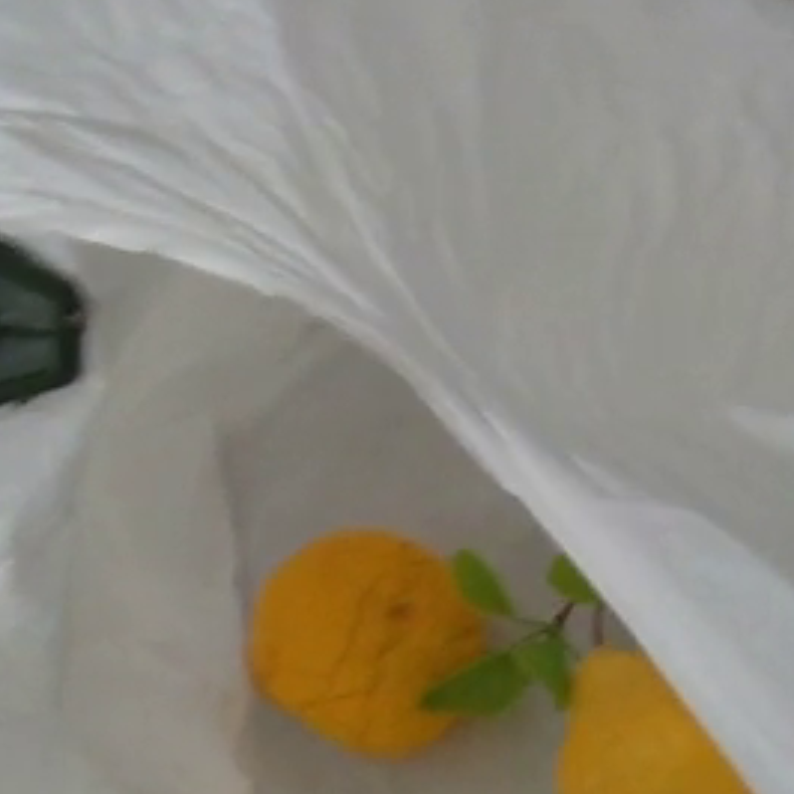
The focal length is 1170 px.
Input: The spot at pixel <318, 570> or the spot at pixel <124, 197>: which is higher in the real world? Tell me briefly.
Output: The spot at pixel <124, 197> is higher.
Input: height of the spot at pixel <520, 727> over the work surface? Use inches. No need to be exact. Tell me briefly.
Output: It's 0 inches up.
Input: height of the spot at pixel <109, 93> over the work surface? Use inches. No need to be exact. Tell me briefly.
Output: Its height is 9 inches.
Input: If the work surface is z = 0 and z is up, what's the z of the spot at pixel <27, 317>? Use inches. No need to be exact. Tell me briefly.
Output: It's 9 inches up.
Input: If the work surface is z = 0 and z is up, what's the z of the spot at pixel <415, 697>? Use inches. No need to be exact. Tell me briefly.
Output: It's 1 inch up.
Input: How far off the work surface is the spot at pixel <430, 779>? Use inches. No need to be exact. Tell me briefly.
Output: Its height is 0 inches.
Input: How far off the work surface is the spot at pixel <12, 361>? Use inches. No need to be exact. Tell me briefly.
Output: Its height is 9 inches.
